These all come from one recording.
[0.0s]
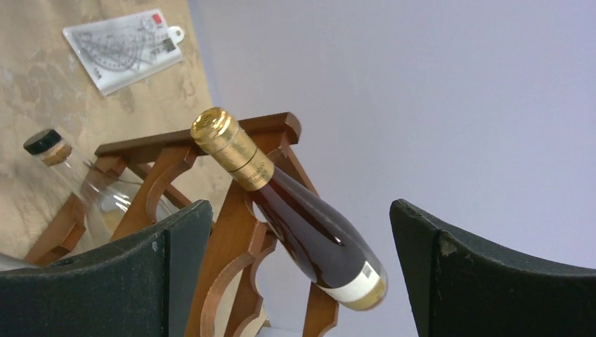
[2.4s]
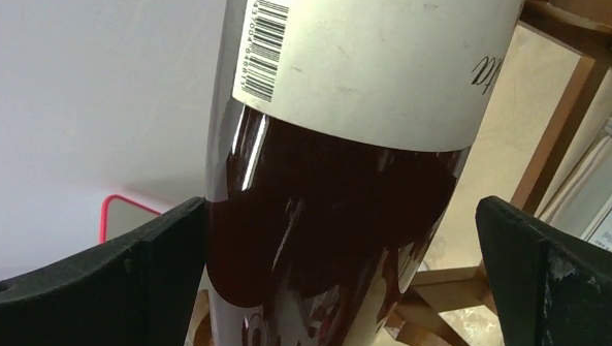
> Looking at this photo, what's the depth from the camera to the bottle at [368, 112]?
about 9.5 cm
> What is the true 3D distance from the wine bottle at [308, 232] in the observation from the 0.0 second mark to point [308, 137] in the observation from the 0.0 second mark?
about 30.0 cm
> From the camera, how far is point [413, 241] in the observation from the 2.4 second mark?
about 12.0 cm
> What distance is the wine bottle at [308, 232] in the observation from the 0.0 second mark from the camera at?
about 26.3 cm
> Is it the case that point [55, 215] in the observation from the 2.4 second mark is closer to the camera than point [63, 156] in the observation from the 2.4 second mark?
no
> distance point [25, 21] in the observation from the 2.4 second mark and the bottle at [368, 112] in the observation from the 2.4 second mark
about 34.6 cm
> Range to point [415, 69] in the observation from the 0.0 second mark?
about 44.7 cm
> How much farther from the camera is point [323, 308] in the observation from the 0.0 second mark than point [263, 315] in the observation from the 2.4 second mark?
22.7 cm
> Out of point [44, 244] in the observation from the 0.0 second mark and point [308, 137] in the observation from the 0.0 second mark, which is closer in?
point [44, 244] in the observation from the 0.0 second mark
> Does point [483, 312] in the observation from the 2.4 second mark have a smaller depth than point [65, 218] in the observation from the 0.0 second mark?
no
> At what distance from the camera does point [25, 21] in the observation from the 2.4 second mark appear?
about 34.5 cm
